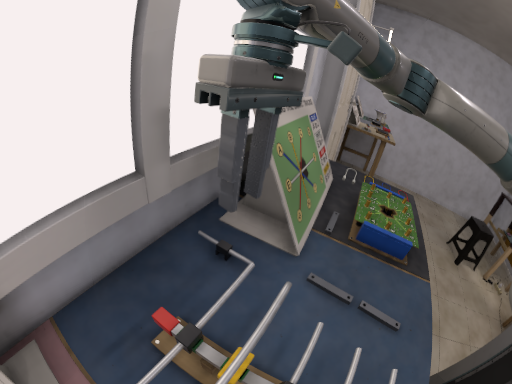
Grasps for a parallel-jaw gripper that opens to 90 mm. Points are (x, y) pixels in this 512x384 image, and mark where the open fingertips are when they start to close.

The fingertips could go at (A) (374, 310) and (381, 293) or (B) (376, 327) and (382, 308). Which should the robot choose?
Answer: B

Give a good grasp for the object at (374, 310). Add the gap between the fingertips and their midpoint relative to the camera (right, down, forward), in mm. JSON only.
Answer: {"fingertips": [[375, 324], [381, 309]], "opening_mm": 40, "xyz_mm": [226, 230, 314]}

